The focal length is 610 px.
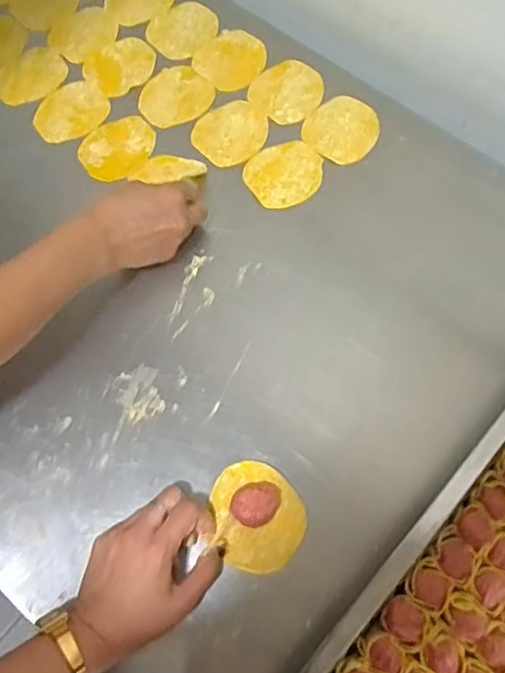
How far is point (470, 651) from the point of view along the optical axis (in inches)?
17.52

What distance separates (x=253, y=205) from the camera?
0.606 metres

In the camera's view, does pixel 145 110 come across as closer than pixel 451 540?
No

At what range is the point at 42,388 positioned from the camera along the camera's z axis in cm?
54.0

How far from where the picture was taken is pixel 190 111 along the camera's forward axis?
0.647 meters

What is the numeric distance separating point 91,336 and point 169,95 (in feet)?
0.953

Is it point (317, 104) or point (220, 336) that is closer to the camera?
point (220, 336)

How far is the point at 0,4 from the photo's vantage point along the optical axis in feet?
2.287

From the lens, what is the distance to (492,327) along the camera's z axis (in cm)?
56.6

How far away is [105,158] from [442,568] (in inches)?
19.24

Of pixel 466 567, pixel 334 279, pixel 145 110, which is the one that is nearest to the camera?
pixel 466 567

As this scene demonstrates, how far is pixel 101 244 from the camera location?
0.493 metres

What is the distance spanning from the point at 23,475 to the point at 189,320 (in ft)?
0.641

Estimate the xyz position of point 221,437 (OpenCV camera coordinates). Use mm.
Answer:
(-27, 86, 526)

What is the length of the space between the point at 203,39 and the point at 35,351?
404 mm

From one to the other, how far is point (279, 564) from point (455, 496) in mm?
146

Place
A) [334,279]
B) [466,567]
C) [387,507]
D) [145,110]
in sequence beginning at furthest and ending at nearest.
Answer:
[145,110] > [334,279] > [387,507] > [466,567]

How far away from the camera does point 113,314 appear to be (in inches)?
22.30

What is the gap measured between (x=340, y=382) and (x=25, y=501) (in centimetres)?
28.8

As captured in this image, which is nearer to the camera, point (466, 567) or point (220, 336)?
point (466, 567)

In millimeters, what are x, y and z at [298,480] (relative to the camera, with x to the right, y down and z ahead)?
(38, 119, 513)

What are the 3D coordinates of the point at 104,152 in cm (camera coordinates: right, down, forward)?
(-15.6, -19.4, 62.5)

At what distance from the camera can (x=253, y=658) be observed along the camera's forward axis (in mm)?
470
